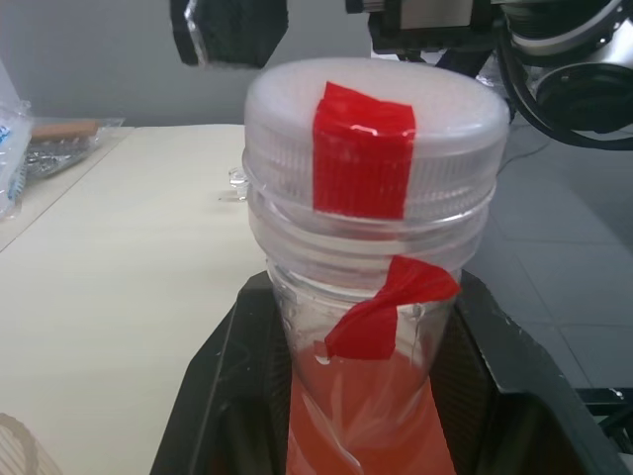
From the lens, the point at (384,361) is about 66 millimeters away.
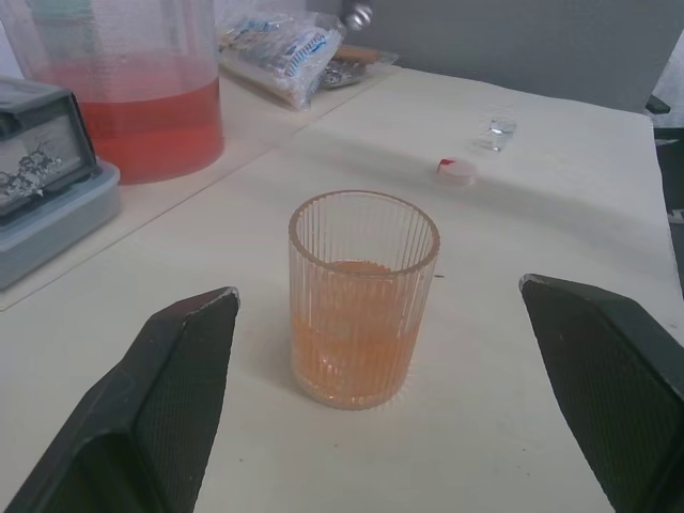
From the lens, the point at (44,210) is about 286 millimeters away.
